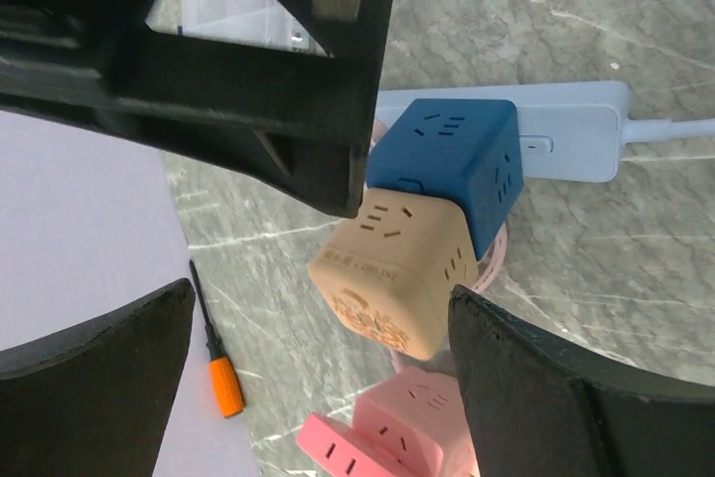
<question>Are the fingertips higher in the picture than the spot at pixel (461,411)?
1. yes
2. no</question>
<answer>1</answer>
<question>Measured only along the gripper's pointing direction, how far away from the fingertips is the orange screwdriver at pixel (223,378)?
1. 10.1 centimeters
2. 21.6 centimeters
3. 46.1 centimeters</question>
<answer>1</answer>
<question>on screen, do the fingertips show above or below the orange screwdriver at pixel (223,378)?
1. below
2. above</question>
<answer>2</answer>
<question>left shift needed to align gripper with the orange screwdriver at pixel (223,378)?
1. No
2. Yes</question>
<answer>2</answer>
